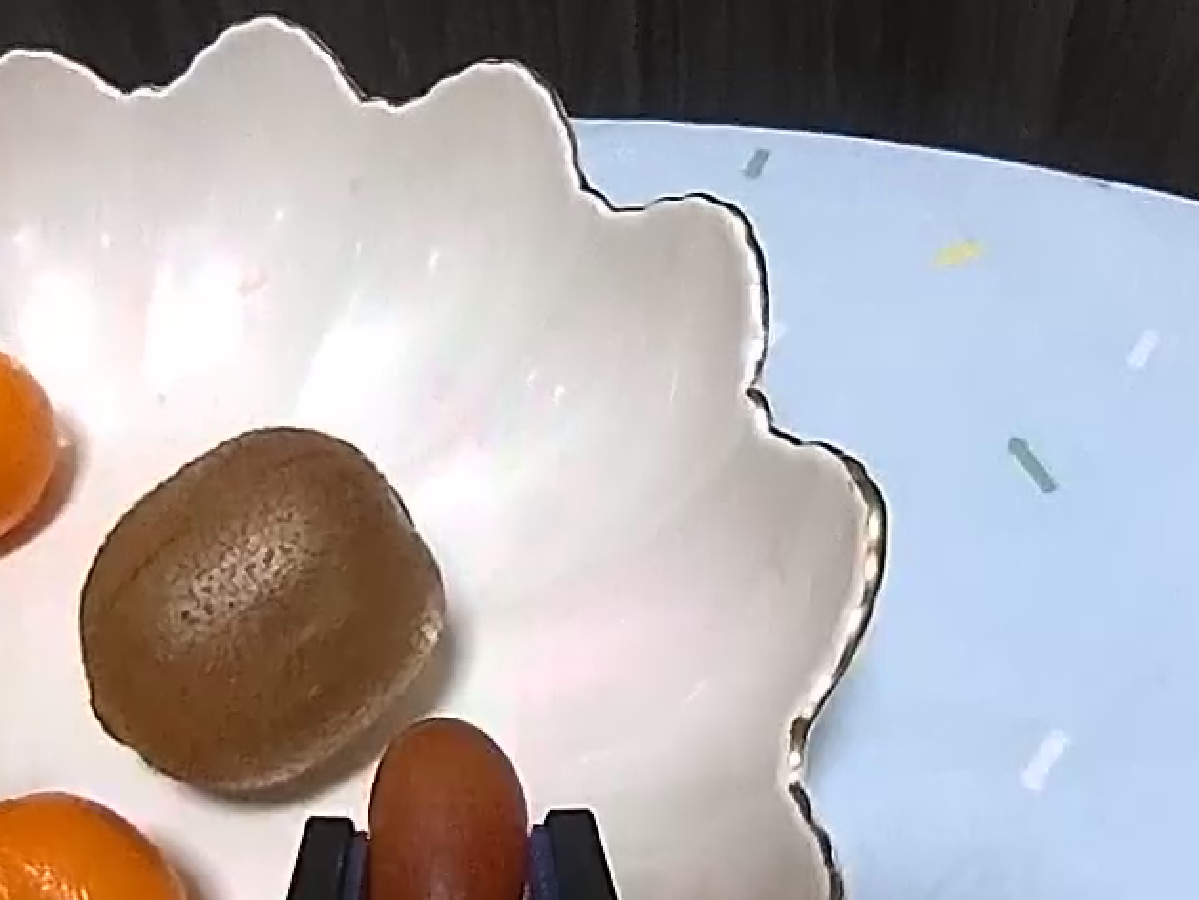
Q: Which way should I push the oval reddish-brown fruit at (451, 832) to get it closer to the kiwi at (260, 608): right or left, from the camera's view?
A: Left
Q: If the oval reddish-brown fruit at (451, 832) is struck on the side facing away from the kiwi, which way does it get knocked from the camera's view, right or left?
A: Left
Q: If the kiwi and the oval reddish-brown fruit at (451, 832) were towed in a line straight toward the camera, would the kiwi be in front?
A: No
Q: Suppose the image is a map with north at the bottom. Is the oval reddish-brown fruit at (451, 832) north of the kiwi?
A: Yes
